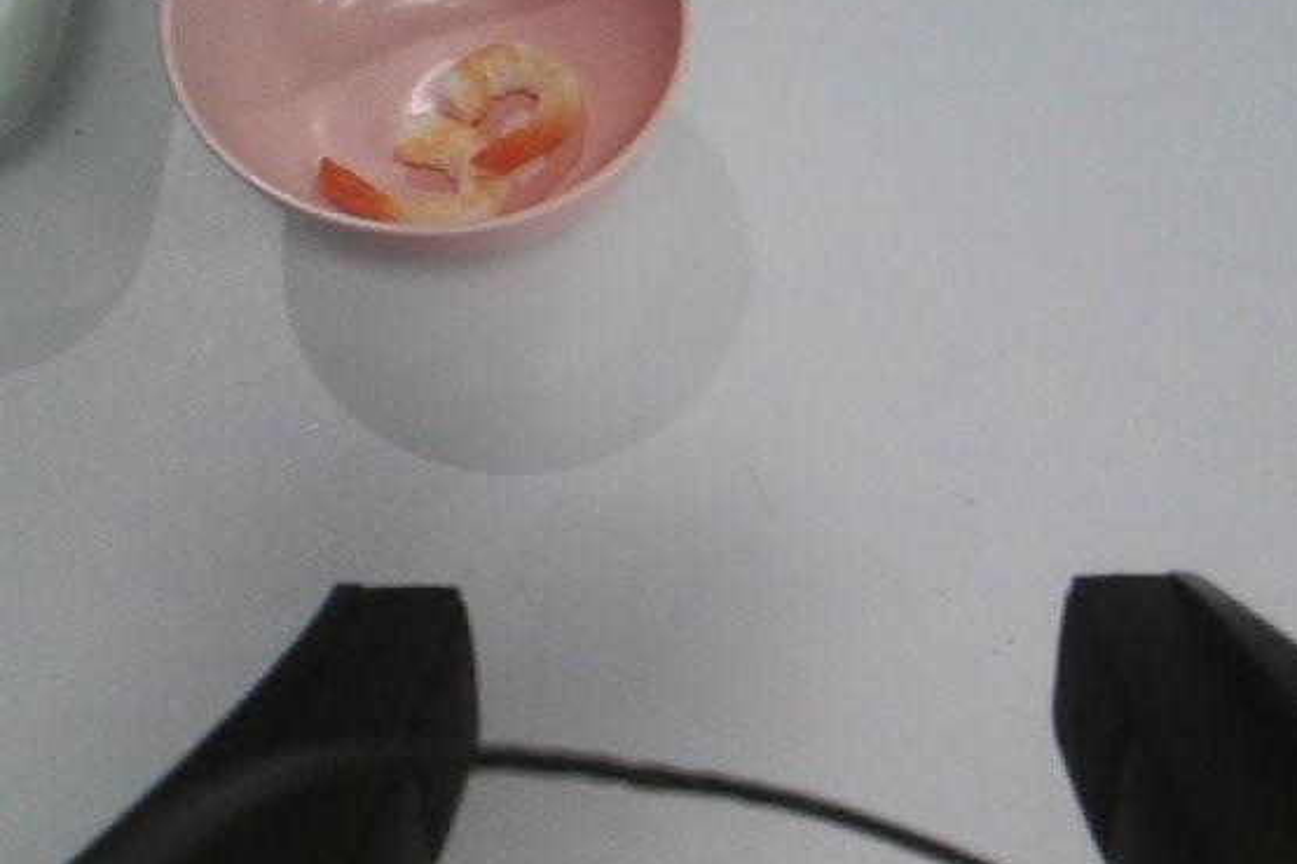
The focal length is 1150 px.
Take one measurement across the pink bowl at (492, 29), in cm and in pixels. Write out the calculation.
True size: about 13.2 cm
Edge pixels: (162, 29), (687, 29)
Size in the image = 687 - 162 = 525 px
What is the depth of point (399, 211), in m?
0.326
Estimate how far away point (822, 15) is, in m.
0.391
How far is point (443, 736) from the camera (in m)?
0.105
